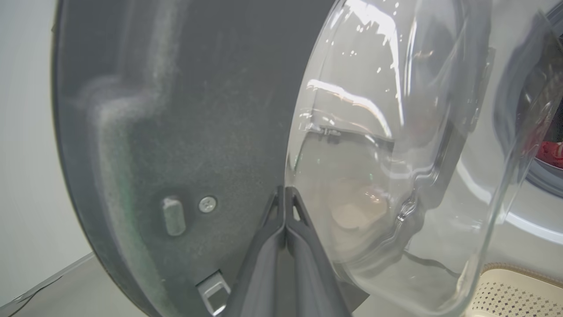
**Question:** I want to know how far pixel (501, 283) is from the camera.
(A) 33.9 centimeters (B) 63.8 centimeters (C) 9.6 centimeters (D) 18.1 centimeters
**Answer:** A

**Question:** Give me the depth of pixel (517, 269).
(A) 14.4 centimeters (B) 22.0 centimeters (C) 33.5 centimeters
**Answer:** C

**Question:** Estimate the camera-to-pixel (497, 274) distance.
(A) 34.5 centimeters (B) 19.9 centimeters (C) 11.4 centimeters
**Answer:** A

